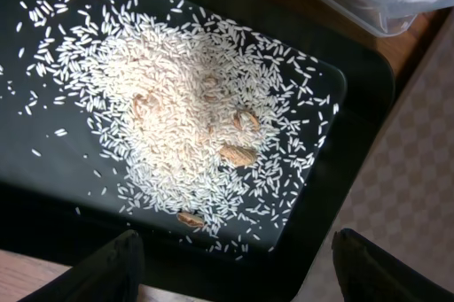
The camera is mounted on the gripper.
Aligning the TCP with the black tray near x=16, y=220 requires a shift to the left.
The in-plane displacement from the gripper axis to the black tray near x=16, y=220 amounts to 14.1 cm left and 5.3 cm down.
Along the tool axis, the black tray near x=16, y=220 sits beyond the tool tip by 7.1 cm.
